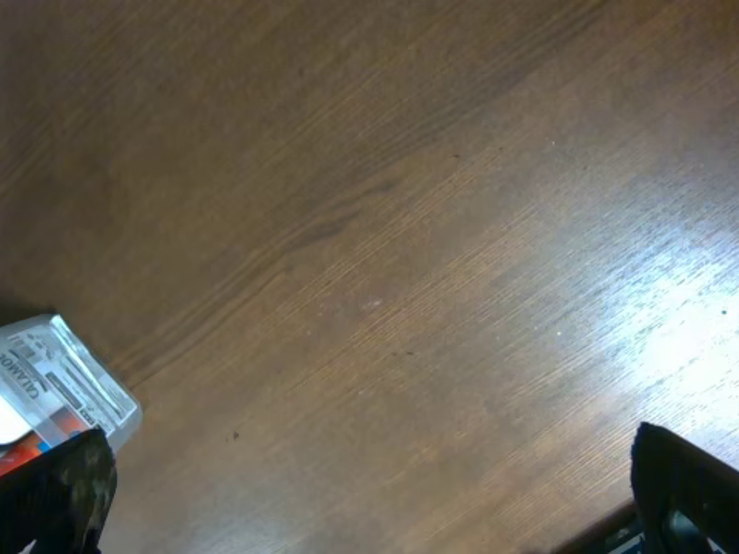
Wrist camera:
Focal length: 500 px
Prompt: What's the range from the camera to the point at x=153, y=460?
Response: I'd say 0.398 m.

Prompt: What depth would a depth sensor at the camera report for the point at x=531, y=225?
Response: Looks like 0.360 m.

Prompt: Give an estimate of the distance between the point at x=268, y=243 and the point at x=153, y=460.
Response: It's about 0.204 m.

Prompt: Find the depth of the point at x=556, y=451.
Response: 0.393 m from the camera.

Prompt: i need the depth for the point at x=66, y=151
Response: Depth: 0.352 m.

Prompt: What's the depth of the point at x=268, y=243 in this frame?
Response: It's roughly 0.363 m from the lens.

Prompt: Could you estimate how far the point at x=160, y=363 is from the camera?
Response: Roughly 0.382 m from the viewpoint.

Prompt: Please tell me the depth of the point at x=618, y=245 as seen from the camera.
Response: It's 0.362 m away.

